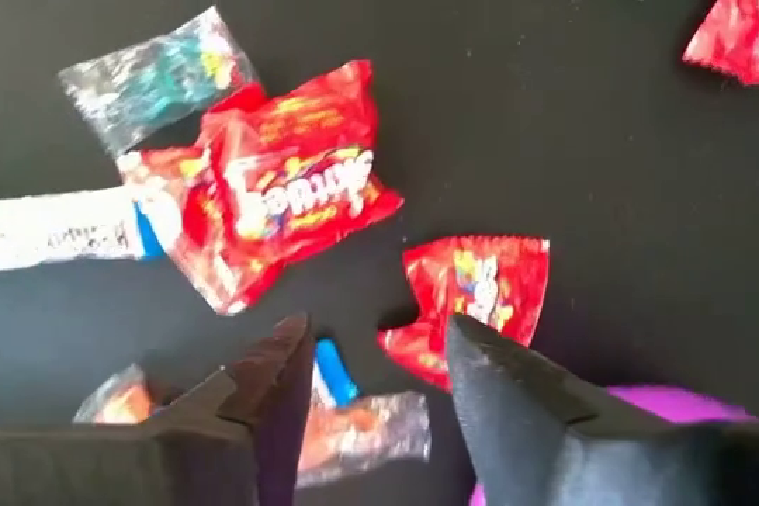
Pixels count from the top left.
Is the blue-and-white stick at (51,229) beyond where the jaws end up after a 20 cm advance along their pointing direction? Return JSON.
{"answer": false}
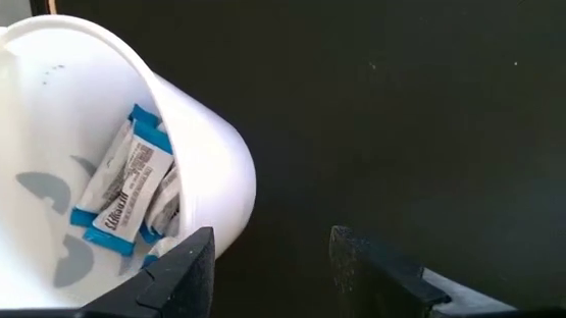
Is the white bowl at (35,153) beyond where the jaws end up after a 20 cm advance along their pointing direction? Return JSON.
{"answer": false}
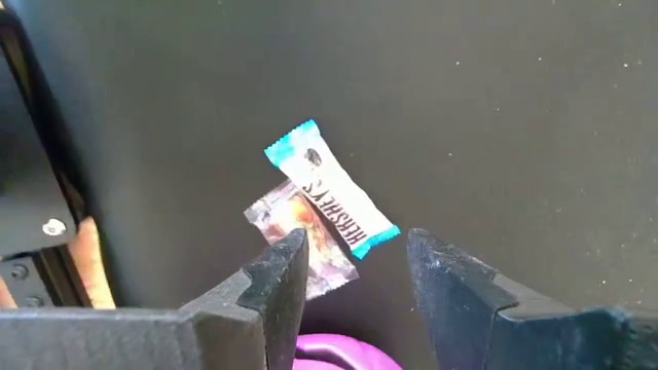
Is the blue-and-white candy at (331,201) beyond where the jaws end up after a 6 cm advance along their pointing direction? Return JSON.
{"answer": true}
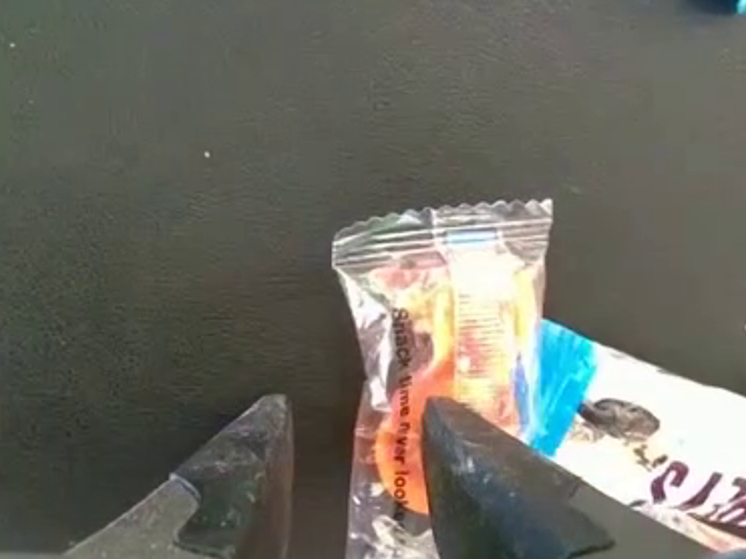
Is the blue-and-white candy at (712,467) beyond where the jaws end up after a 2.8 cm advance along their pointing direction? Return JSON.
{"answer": false}
